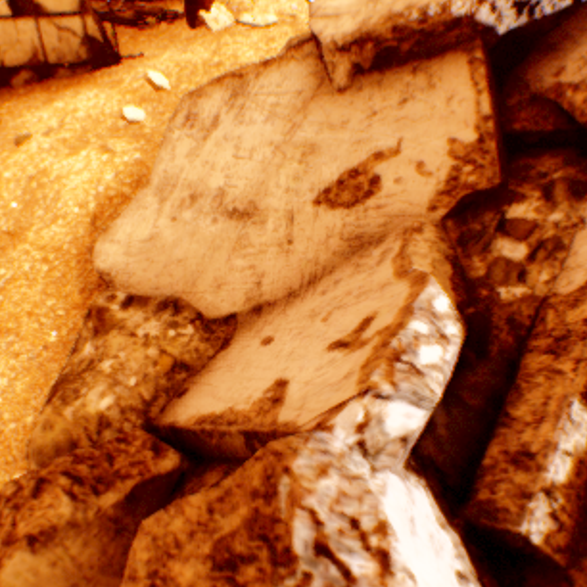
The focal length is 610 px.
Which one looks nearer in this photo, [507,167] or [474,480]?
[474,480]

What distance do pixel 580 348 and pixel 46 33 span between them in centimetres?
710

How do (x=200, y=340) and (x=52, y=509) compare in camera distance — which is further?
(x=200, y=340)

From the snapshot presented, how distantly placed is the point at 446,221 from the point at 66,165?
404 centimetres

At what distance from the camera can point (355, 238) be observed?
177 inches

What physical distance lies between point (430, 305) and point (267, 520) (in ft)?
4.83

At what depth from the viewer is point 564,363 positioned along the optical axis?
3334 millimetres

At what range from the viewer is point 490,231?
421cm

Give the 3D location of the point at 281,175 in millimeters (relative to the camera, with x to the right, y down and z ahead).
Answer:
(-114, -927, 5047)

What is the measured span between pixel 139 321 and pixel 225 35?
5.28m

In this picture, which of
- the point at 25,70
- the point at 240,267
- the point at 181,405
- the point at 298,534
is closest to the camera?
the point at 298,534

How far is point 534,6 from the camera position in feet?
15.9

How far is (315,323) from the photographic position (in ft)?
12.5

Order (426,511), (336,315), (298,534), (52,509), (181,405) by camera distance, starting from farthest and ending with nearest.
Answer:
(181,405)
(336,315)
(52,509)
(426,511)
(298,534)

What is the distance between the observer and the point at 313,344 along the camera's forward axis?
357 centimetres

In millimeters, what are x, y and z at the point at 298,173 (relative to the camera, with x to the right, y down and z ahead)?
(25, -929, 4982)

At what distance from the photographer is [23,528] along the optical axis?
301 cm

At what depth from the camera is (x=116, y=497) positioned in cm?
332

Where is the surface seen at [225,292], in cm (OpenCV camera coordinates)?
(-54, 1, 476)

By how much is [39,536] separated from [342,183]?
10.5 ft

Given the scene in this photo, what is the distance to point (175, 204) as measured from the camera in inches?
213

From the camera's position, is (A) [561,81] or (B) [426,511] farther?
(A) [561,81]

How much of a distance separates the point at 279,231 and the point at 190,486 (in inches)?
83.9
